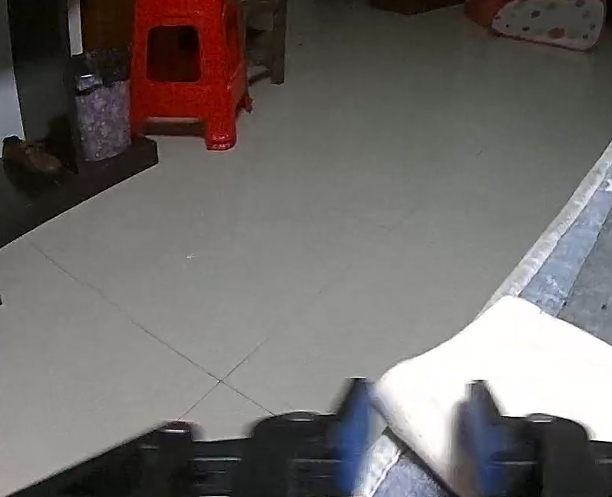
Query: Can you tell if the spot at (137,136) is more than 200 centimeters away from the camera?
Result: no
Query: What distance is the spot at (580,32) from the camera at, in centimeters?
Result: roughly 295 centimeters
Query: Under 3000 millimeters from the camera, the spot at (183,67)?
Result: yes
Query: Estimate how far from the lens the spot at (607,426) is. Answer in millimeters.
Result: roughly 151 millimeters
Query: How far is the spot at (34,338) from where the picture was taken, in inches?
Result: roughly 44 inches
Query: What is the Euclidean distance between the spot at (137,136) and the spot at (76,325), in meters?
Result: roughly 0.77 meters
